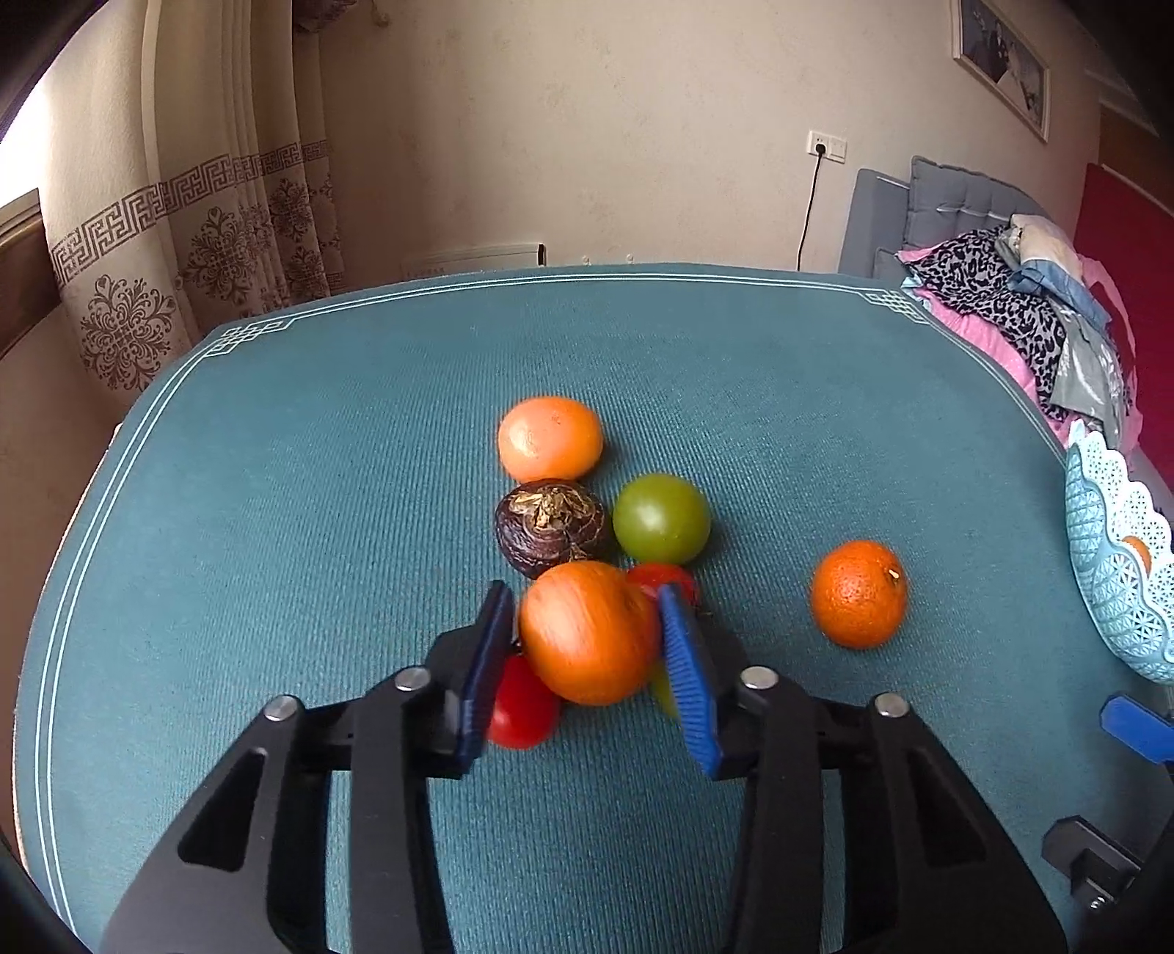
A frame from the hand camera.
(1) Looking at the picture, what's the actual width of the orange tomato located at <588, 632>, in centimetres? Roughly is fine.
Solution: 3 cm, roughly.
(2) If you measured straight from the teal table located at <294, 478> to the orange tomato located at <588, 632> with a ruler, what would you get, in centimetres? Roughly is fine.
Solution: Somewhere around 16 cm.
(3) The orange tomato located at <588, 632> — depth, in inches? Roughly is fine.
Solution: 4 in or so.
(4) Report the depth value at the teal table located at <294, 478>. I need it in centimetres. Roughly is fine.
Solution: I'd estimate 18 cm.
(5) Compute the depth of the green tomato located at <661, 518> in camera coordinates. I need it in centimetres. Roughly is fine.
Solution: Somewhere near 15 cm.
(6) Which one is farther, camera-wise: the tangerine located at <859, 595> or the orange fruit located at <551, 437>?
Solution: The orange fruit sits farther back.
